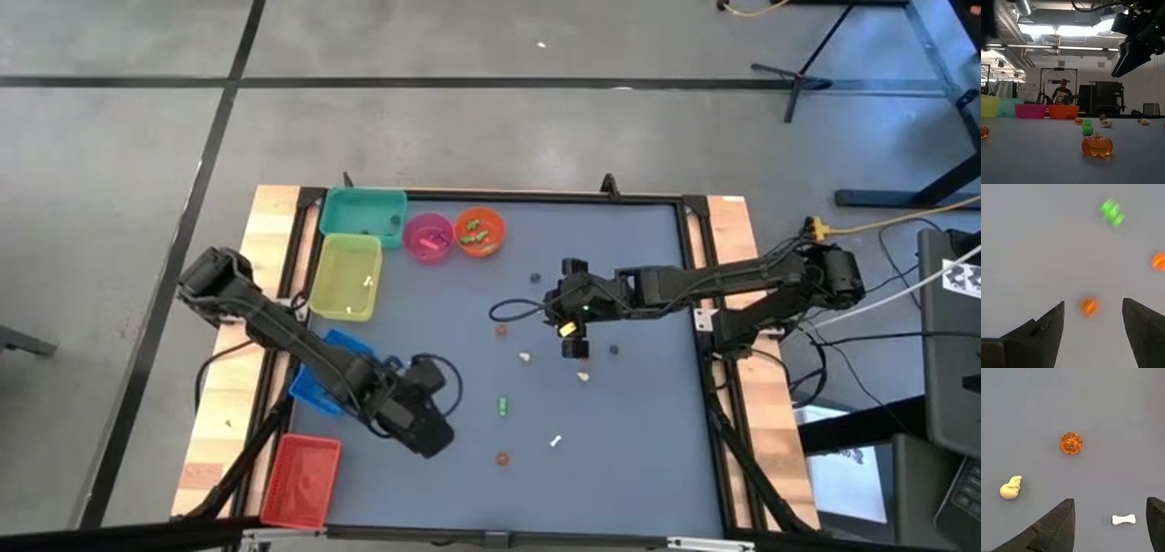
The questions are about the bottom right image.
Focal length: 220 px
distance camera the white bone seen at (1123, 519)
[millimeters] Its depth is about 222 mm.
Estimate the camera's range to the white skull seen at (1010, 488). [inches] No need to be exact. 8 in from the camera.
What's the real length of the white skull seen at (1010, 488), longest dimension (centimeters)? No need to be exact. That's around 2 cm.
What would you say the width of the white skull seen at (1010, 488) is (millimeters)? Just about 15 mm.
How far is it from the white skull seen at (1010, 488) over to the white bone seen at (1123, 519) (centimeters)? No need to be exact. Roughly 11 cm in a straight line.
